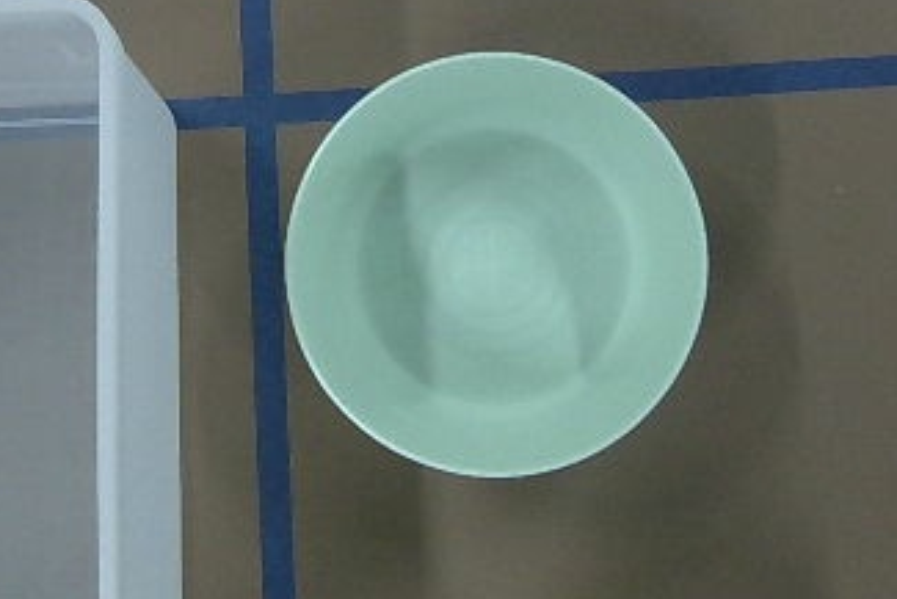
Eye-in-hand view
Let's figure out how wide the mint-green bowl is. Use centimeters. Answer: 11.9
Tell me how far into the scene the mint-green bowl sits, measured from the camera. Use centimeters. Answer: 40.5
